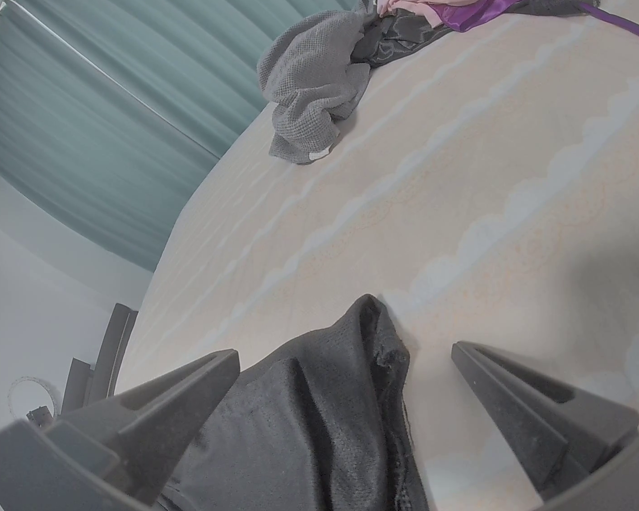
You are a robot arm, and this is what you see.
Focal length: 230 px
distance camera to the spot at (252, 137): 663 mm
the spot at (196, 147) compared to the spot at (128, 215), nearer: The spot at (196, 147)
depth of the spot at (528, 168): 81 mm
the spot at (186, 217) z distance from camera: 885 mm
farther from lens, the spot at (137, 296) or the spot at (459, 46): The spot at (137, 296)
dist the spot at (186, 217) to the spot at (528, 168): 1039 mm
